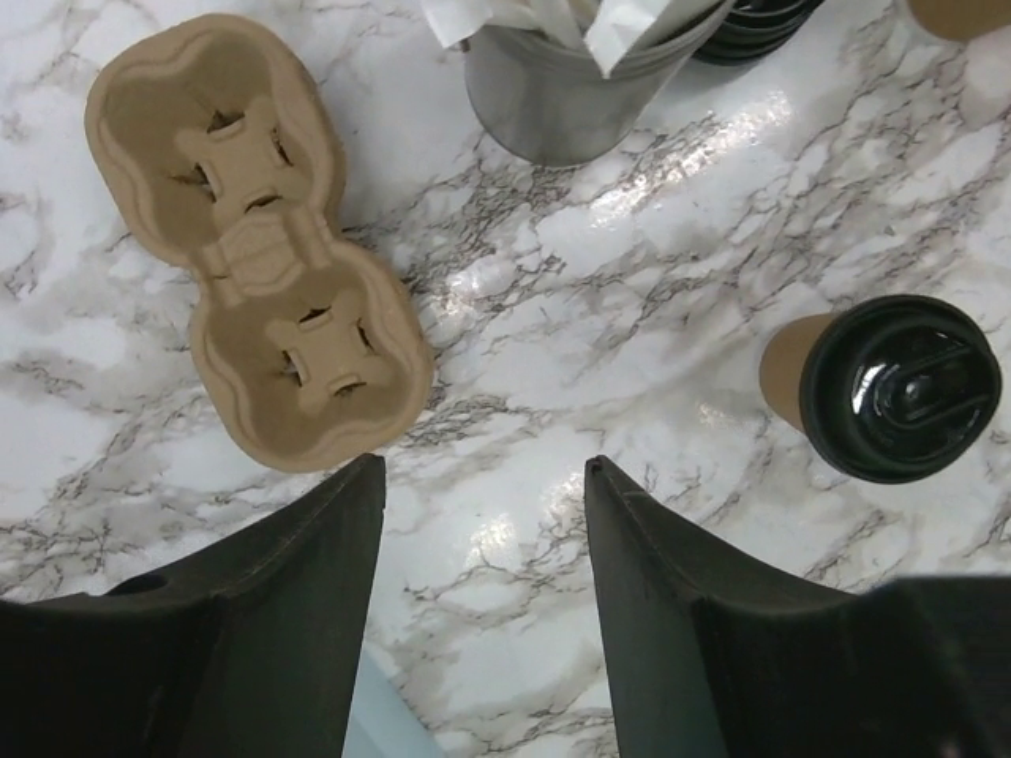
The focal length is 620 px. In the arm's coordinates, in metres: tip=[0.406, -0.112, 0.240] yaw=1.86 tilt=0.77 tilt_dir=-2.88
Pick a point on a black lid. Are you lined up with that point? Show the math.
Black lid: at (901, 382)
Where the gripper would land if lowered vertically: (488, 378)
Error right in the image ≈ 0.184 m
Error up in the image ≈ 0.008 m
Image right, in the arm's axes = (cos(yaw), sin(yaw)) = (cos(1.86), sin(1.86)) = (-0.285, 0.958)
Image up, in the arm's axes = (-sin(yaw), cos(yaw)) = (-0.958, -0.285)
Move = error right × image right + error up × image up = 0.184 × (-0.285, 0.958) + 0.008 × (-0.958, -0.285) = (-0.060, 0.174) m
Goal = tip + move = (0.406, -0.112) + (-0.060, 0.174) = (0.346, 0.062) m
Distance to move = √((-0.060)² + 0.174²) = 0.184 m
Lined up (within 0.02 m)? 0.184 ≥ 0.02, so no
